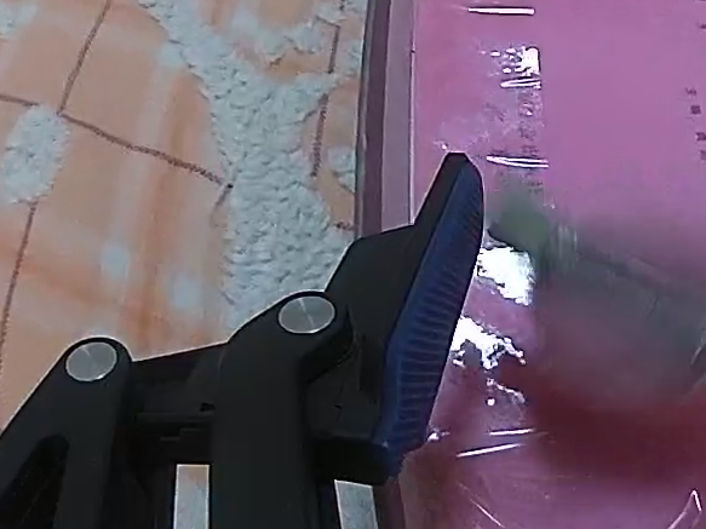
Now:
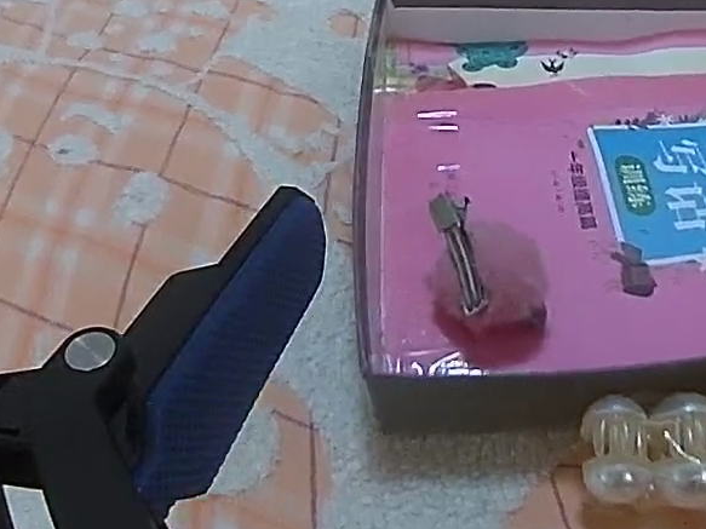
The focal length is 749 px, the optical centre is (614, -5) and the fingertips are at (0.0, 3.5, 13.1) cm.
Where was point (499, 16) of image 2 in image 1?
out of view
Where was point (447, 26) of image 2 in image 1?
out of view
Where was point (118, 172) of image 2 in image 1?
[3, 107]
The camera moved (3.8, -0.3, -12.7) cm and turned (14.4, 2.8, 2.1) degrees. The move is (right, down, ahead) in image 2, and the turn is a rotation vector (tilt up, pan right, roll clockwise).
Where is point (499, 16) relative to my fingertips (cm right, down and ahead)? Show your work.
In image 1: out of view, so can't triangulate
Depth by eye ≈ 38.7 cm
Right of the camera = (x - centre x) * depth / focal length = (499 - 614) * 38.7 / 749 = -5.9 cm
Down from the camera = (y - centre y) * depth / focal length = (16 - (-5)) * 38.7 / 749 = 1.1 cm
Offset = (right, down, depth) - fingertips = (-5.9, 1.1, 38.7) - (0.0, 3.5, 13.1) = (-5.9, -2.4, 25.6) cm
If I closed now, would that point be between the fingertips? no
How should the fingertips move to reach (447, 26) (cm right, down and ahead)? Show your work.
In image 1: out of view, so can't triangulate
Depth by eye ≈ 38.1 cm
Right of the camera = (x - centre x) * depth / focal length = (447 - 614) * 38.1 / 749 = -8.5 cm
Down from the camera = (y - centre y) * depth / focal length = (26 - (-5)) * 38.1 / 749 = 1.6 cm
Offset = (right, down, depth) - fingertips = (-8.5, 1.6, 38.1) - (0.0, 3.5, 13.1) = (-8.5, -1.9, 25.0) cm
If I closed now, would that point be between the fingertips? no
